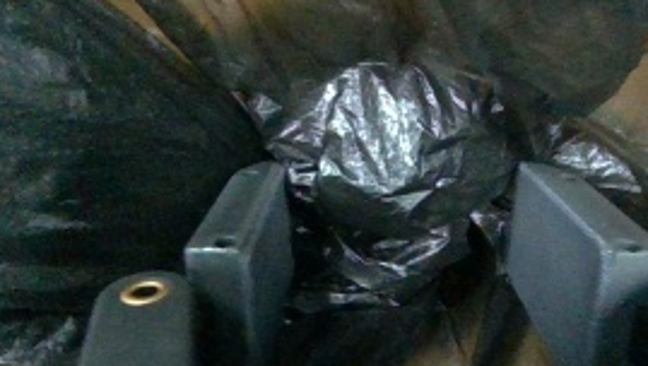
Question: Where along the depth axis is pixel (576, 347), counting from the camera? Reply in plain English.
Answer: Looking through the camera, pixel (576, 347) is about 7.7 cm away.

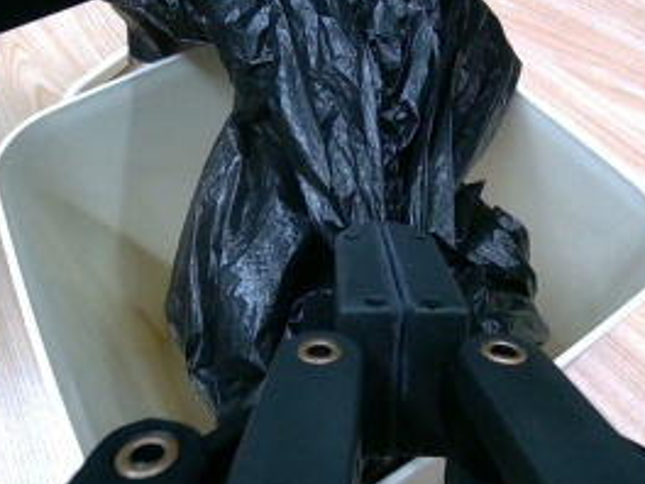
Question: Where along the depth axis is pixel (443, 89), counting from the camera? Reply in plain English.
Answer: Looking through the camera, pixel (443, 89) is about 14.8 cm away.

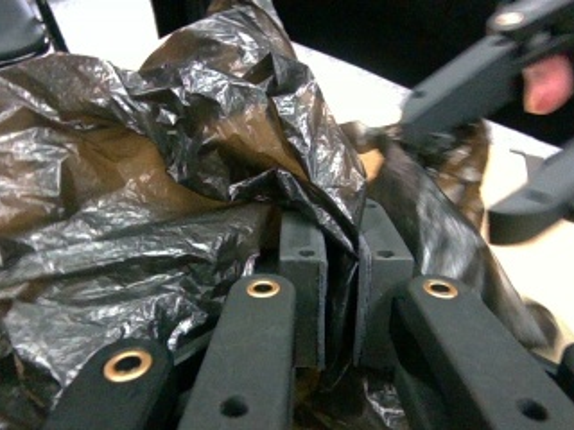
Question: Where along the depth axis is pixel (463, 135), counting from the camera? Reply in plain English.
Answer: Looking through the camera, pixel (463, 135) is about 14.1 cm away.

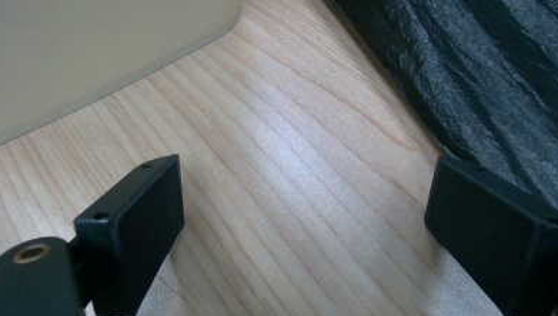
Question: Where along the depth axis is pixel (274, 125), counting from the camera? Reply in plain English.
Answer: Looking through the camera, pixel (274, 125) is about 11.9 cm away.

